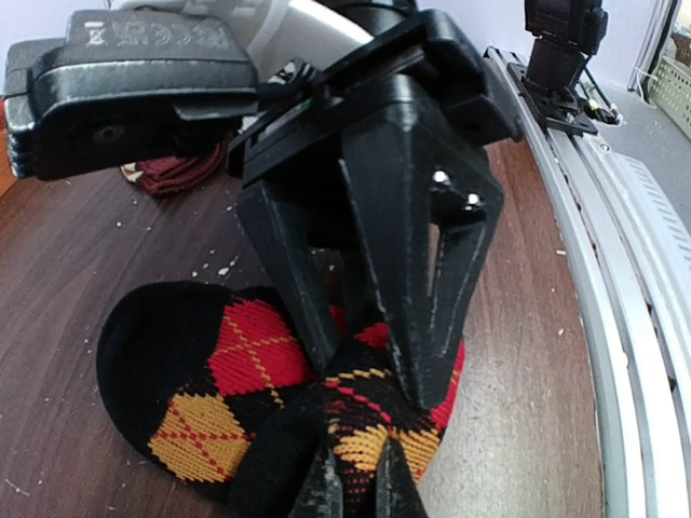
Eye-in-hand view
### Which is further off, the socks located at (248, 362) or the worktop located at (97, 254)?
the worktop

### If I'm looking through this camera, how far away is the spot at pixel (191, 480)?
approx. 9.9 cm

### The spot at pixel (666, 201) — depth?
approx. 23.6 cm

